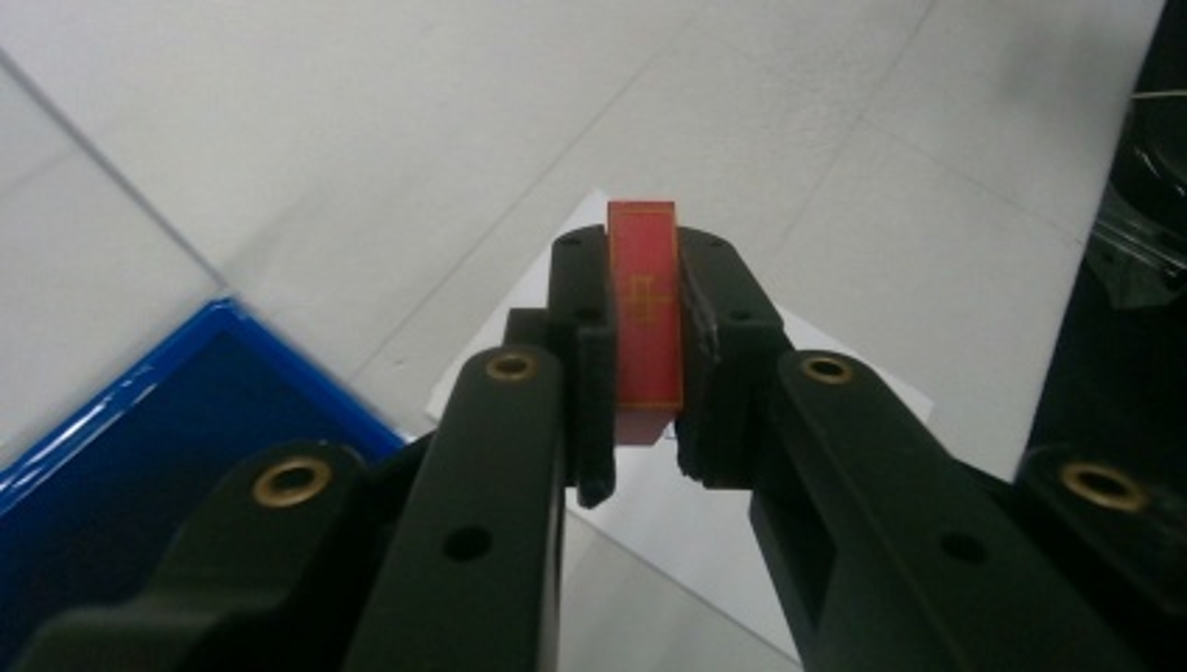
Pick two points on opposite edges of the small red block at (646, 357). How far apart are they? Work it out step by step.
True size: about 4.4 cm
Edges: (641, 201), (650, 442)
Size in pixels = sqrt((650 - 641)^2 + (442 - 201)^2) = 241 px
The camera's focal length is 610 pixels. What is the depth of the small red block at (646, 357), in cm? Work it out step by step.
Depth = focal length * true size / size in pixels = 610 * 4.4 / 241 = 11.1 cm
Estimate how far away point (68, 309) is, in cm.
19.2
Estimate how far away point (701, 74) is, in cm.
27.1
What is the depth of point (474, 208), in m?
0.225
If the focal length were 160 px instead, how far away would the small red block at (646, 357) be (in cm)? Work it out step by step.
Depth = focal length * true size / size in pixels = 160 * 4.4 / 241 = 2.9 cm
